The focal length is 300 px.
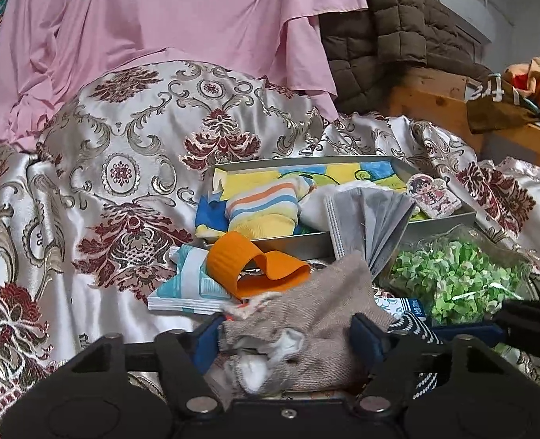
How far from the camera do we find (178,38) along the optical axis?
778mm

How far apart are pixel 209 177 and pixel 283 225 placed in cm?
18.6

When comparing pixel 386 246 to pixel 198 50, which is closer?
pixel 386 246

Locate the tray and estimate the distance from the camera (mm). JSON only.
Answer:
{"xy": [298, 245], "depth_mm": 291}

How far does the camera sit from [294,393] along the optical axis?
0.382ft

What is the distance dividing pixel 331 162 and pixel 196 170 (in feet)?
0.787

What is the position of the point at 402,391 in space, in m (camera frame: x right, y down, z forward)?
(0.032, 0.042, 0.058)

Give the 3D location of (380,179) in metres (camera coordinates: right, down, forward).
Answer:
(0.194, -0.073, 0.496)

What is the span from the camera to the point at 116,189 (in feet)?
1.303

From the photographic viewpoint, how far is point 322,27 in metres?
0.723

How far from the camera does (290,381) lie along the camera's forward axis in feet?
0.382

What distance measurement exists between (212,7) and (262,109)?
57.0cm

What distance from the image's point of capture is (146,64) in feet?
1.969

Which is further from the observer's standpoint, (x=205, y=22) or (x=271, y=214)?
(x=205, y=22)

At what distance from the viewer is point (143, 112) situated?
1.592ft

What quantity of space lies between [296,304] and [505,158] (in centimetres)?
62.3

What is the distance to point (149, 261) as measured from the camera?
27.4cm
